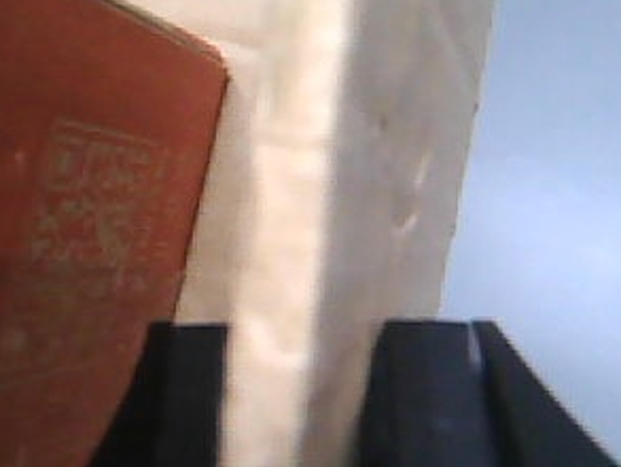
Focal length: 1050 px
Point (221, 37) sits 10.5 in from the camera.
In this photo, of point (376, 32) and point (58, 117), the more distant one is point (58, 117).
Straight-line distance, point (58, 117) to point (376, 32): 4.3 in.
